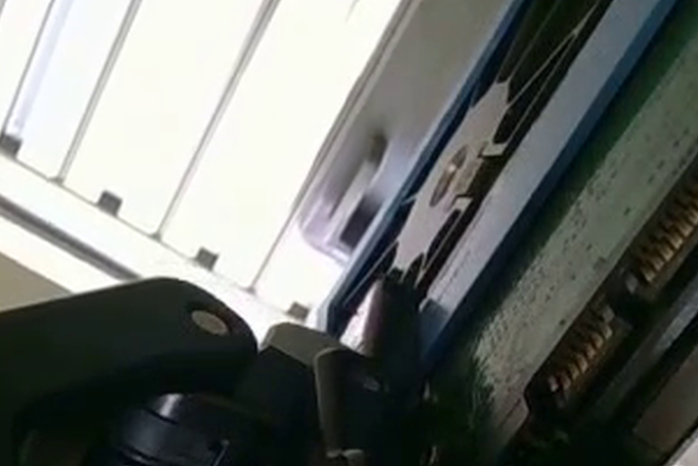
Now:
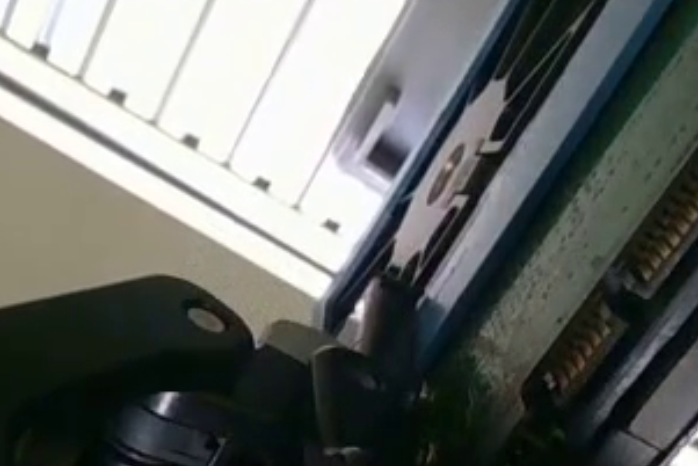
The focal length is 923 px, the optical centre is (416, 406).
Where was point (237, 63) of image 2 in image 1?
[168, 104]
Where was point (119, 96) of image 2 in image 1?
[16, 146]
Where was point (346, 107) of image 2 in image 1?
[316, 160]
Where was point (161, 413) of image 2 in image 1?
moved
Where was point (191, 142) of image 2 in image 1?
[112, 206]
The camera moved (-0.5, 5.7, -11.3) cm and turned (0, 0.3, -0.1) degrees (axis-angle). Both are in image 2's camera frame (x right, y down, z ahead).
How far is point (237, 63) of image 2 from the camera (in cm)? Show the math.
In image 1: (168, 104)
Lens distortion: small
Corrected for the turn = (168, 104) rotated by (0, -0.3, 0.1) degrees = (163, 103)
Parallax in x = 163 - 237 = -74 px
Pixels from centre = 163 - 416 = -253 px
Depth = (focal length · move right - pixels from centre · move ahead) / parallax = (923 · (-0.5) - (-253) · (-11.3)) / (-74) = (-461.5 - 2858.9) / (-74) = -3320.4 / (-74) = 44.9 cm
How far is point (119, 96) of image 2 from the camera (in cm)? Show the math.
In image 1: (16, 146)
Lens distortion: small
Corrected for the turn = (16, 146) rotated by (0, -0.3, 0.1) degrees = (11, 145)
Parallax in x = 11 - 119 = -108 px
Pixels from centre = 11 - 416 = -405 px
Depth = (focal length · move right - pixels from centre · move ahead) / parallax = (923 · (-0.5) - (-405) · (-11.3)) / (-108) = (-461.5 - 4576.5) / (-108) = -5038 / (-108) = 46.6 cm
